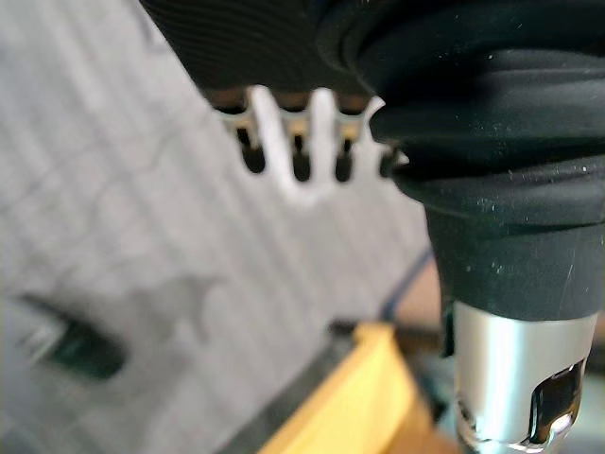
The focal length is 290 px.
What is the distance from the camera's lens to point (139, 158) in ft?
1.82

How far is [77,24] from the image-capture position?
1.723 ft

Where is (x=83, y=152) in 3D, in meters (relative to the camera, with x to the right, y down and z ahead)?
(-0.403, -0.150, 0.503)

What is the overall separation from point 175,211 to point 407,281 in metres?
0.69

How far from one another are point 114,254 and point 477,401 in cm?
57.8

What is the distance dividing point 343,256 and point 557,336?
763 millimetres

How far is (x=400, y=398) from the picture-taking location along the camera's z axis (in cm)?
52.7

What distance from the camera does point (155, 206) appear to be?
55.9 centimetres

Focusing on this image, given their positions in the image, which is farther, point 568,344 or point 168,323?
point 168,323

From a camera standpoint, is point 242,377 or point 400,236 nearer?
point 242,377

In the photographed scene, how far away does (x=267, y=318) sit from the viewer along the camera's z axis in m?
0.66

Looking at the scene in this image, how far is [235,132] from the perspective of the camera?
14.8 centimetres

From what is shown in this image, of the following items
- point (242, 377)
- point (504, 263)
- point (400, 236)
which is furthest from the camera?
point (400, 236)

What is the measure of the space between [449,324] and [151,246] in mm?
569

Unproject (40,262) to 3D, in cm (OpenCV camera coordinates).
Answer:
(-42.9, 4.0, 44.9)

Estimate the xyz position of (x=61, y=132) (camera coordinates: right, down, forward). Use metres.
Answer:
(-0.430, -0.181, 0.489)

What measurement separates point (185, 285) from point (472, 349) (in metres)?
0.57

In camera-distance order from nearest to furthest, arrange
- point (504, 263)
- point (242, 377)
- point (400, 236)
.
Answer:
point (504, 263)
point (242, 377)
point (400, 236)

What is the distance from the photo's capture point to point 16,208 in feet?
1.45

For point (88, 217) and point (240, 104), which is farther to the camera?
point (88, 217)

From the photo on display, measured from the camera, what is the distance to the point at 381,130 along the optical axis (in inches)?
2.67

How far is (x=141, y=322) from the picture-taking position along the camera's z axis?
0.52 m

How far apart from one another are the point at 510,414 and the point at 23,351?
0.61m
